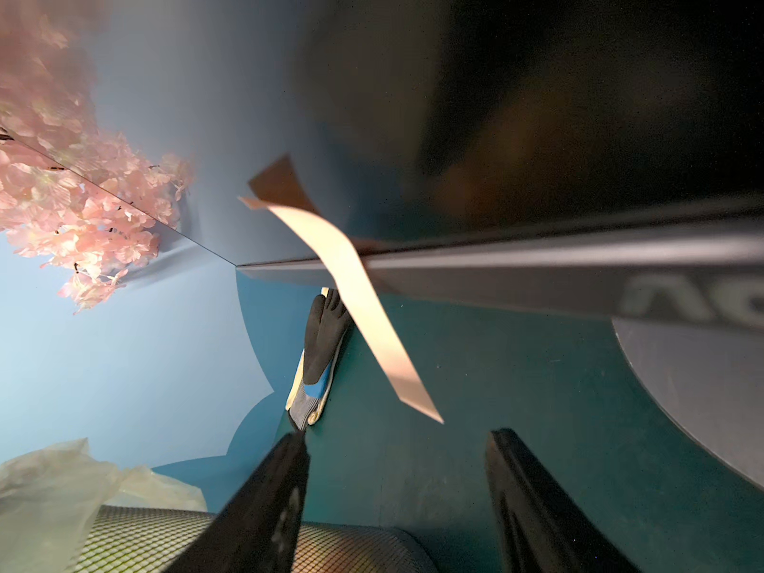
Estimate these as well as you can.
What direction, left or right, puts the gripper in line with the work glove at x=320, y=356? left
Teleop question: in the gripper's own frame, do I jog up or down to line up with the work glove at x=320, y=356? down
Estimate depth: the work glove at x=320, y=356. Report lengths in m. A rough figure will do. about 0.51 metres
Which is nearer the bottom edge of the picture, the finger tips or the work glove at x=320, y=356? the finger tips
